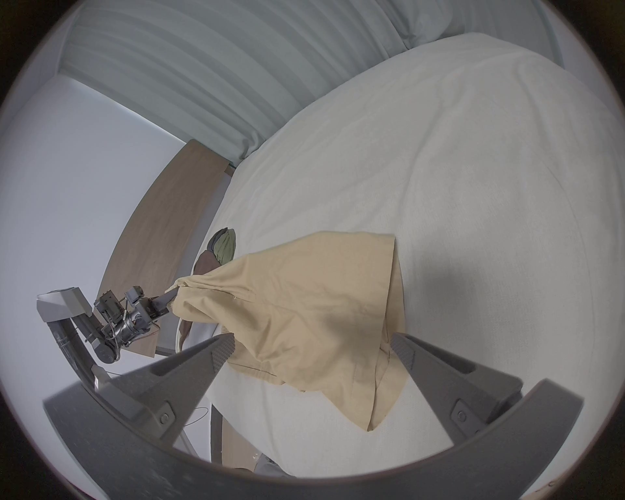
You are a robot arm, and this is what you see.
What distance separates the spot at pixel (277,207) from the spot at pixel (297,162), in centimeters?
roughly 17.5 centimeters
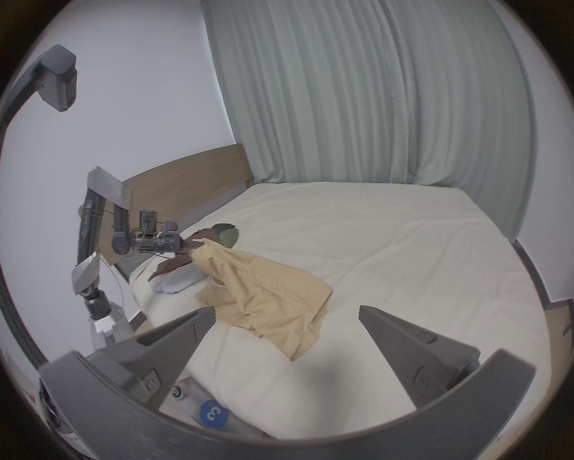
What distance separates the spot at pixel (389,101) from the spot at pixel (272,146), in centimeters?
roughly 106.4 centimeters
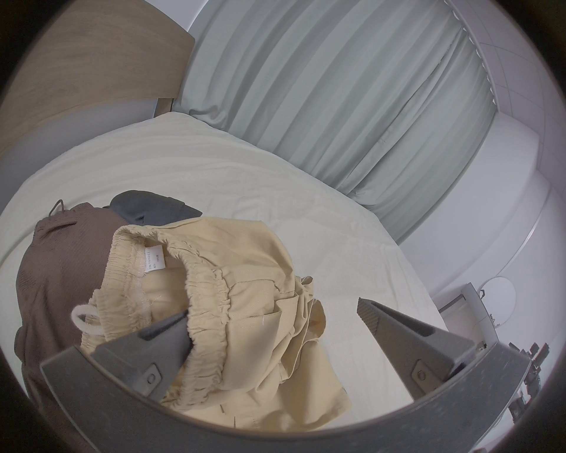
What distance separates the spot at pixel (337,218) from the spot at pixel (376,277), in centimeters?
roughly 32.7 centimeters
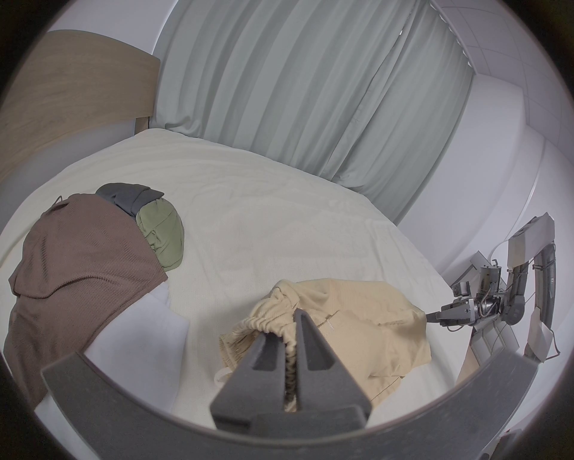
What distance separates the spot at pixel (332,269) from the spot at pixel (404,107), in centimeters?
roughly 161.3 centimeters
